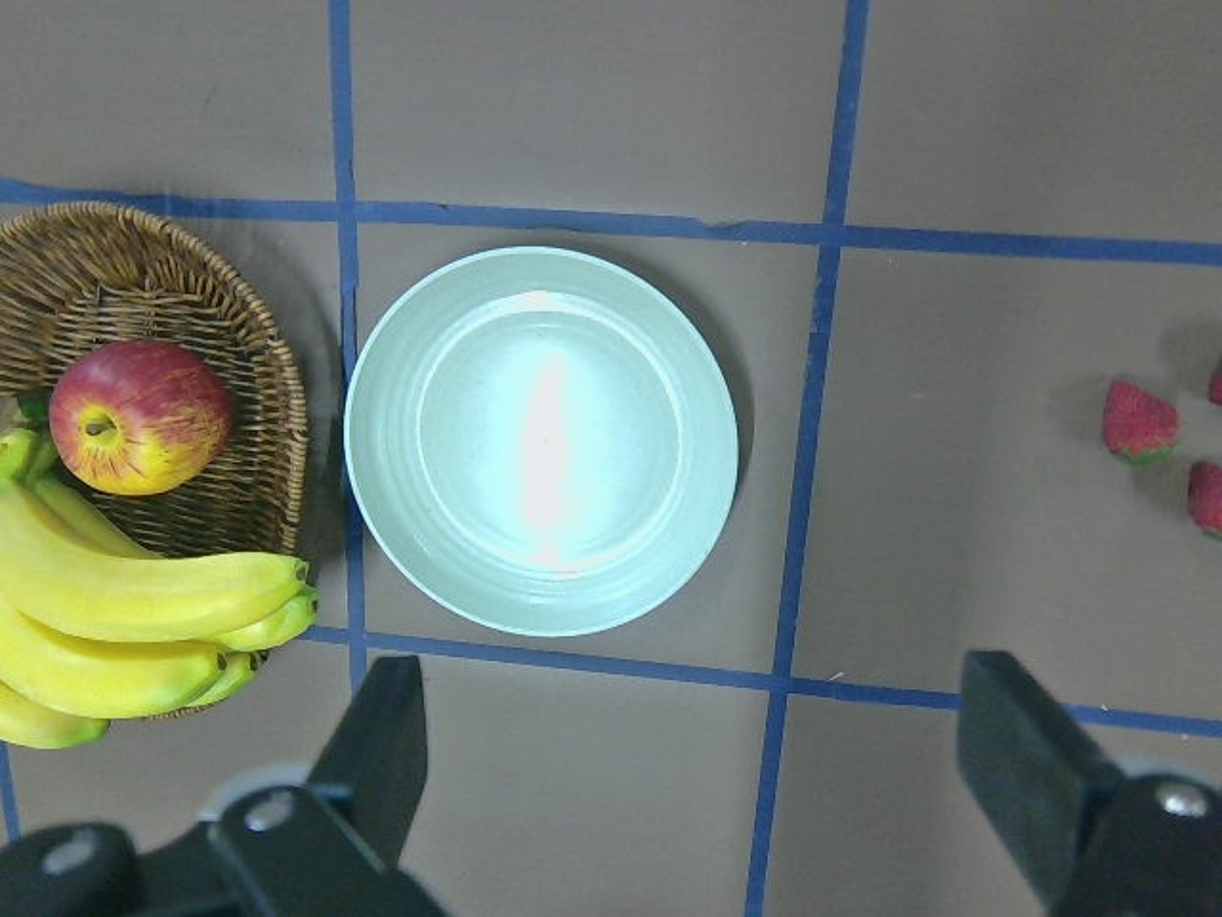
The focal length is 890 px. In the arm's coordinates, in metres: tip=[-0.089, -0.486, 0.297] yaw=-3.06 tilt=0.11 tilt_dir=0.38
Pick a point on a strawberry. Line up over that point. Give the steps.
Strawberry: at (1138, 421)
Spot straight below the gripper: (724, 400)
Offset right in the image ≈ 0.186 m
Offset up in the image ≈ -0.008 m
Image right, in the arm's axes = (cos(yaw), sin(yaw)) = (cos(-3.06), sin(-3.06)) = (-0.997, -0.082)
Image up, in the arm's axes = (-sin(yaw), cos(yaw)) = (0.082, -0.997)
Move = offset right · image right + offset up · image up = 0.186 · (-0.997, -0.082) + (-0.008) · (0.082, -0.997) = (-0.186, -0.007) m
Target = tip + move = (-0.089, -0.486) + (-0.186, -0.007) = (-0.275, -0.493) m
Length of the move = √((-0.186)² + (-0.007)²) = 0.186 m
Lined up to begin with (within 0.02 m)? 0.186 ≥ 0.02, so no
